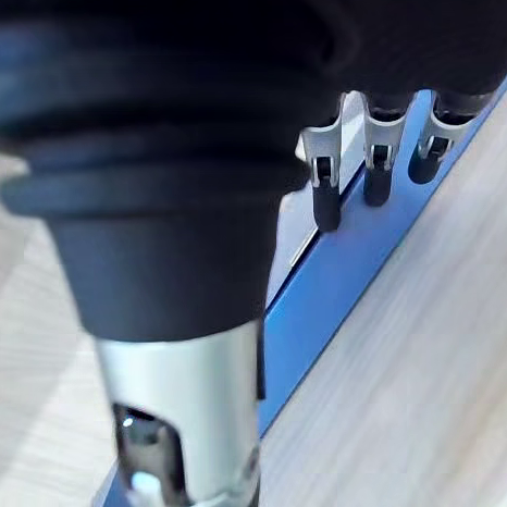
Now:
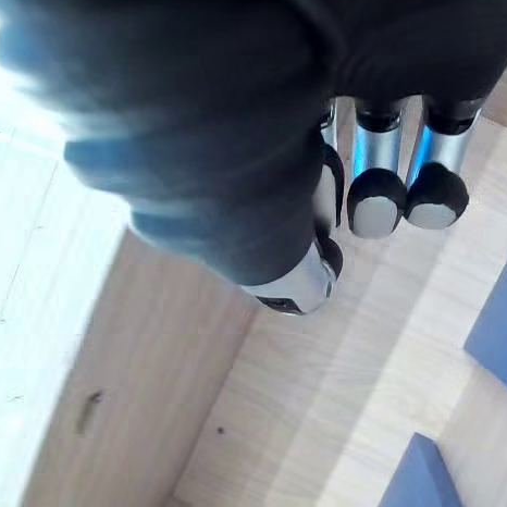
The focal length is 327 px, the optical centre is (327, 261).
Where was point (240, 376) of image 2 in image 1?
out of view
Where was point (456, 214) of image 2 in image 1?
moved
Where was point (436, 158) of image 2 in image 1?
moved
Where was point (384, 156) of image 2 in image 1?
moved
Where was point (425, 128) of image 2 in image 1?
on the gripper
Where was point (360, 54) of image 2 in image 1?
on the gripper
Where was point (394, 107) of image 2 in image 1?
on the gripper
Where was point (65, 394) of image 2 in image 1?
out of view
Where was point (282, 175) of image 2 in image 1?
on the gripper
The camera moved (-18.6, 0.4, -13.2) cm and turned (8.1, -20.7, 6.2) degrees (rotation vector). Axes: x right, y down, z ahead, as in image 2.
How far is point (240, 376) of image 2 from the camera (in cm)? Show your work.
In image 1: out of view, so can't triangulate
Estimated depth ≈ 52.2 cm
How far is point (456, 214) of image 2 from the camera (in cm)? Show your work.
In image 1: it moved, so can't triangulate
Estimated depth ≈ 11.2 cm
